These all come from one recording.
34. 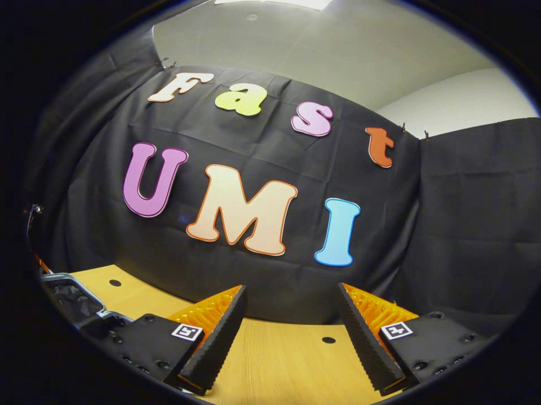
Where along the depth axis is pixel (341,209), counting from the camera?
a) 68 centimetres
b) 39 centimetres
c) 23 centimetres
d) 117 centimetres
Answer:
a) 68 centimetres
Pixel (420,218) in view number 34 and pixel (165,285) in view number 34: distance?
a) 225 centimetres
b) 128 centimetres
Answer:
b) 128 centimetres
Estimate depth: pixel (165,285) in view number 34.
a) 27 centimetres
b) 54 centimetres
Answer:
b) 54 centimetres
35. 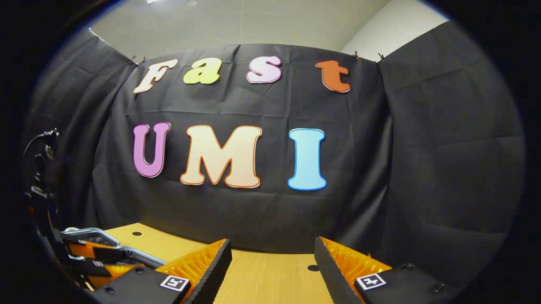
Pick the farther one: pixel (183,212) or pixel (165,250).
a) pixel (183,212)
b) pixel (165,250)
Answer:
a) pixel (183,212)
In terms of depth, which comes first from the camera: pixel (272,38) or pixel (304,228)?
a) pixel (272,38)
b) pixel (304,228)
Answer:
b) pixel (304,228)
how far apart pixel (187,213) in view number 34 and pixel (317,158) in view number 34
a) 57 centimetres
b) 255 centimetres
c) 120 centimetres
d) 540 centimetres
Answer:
a) 57 centimetres
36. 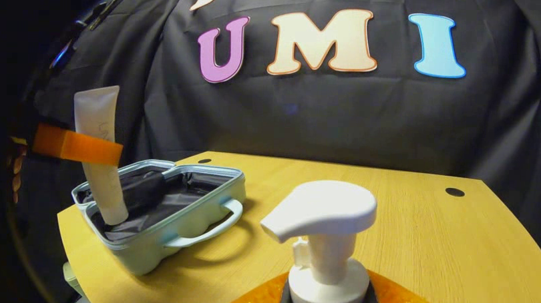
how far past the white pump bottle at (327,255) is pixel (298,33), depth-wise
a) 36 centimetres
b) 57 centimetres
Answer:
b) 57 centimetres
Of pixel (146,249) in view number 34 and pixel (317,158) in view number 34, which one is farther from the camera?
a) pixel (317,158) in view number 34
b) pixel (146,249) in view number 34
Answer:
a) pixel (317,158) in view number 34
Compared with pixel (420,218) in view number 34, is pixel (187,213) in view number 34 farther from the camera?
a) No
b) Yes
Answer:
a) No
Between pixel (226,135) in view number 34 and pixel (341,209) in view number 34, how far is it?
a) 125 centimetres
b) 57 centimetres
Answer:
b) 57 centimetres
